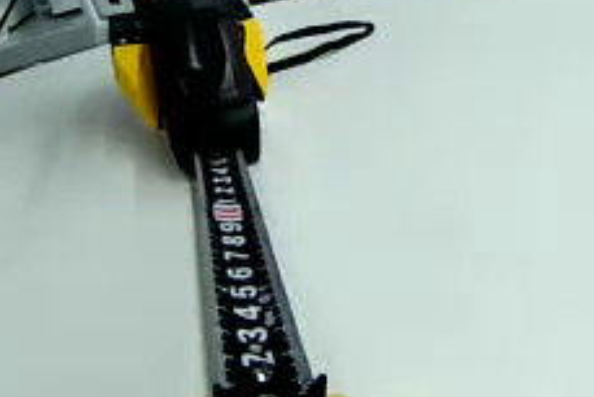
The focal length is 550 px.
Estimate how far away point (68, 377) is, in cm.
14.9
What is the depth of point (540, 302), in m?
0.145
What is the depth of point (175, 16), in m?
0.258
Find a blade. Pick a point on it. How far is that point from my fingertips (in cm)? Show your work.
Where the fingertips would meet: pixel (293, 394), depth ≈ 12.5 cm
Blade: pixel (258, 361), depth ≈ 13.2 cm
Forward = object depth − fingertip depth = 13.2 − 12.5 = 0.7 cm
Right of the fingertips ≈ -0.9 cm
Down from the fingertips ≈ -0.6 cm
Total distance = √(forward² + right² + down²) = √(0.7² + (-0.9)² + (-0.6)²) = 1.3 cm
